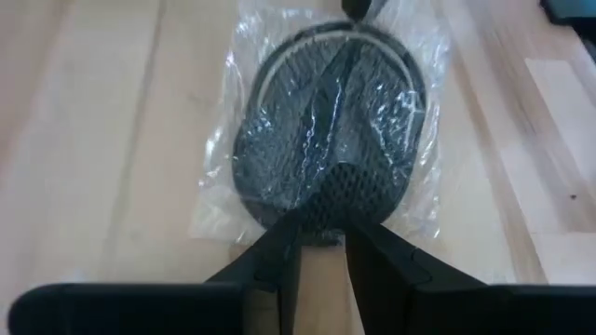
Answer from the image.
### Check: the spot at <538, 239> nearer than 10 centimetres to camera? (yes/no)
no

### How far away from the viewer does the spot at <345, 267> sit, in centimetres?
around 11.8 centimetres

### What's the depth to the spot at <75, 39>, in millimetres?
around 145 millimetres

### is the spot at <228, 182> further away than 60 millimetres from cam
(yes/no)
yes

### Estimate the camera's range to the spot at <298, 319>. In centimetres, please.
around 10.7 centimetres

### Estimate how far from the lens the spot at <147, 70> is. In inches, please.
around 5.7 inches

